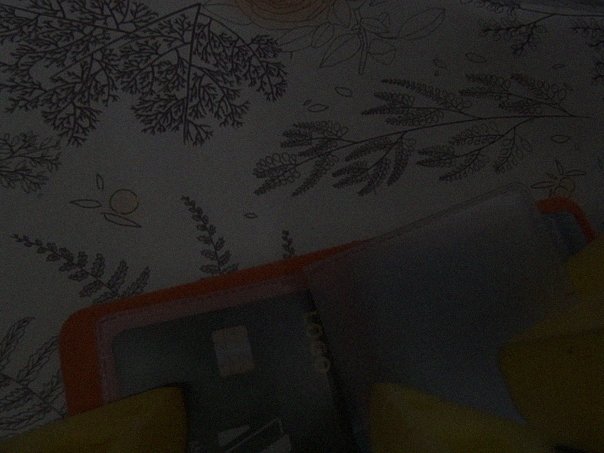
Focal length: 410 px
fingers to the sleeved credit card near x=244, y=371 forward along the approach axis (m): 0.008
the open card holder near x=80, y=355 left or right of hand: left
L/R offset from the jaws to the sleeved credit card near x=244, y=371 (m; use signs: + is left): +0.008
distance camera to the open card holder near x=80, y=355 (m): 0.097
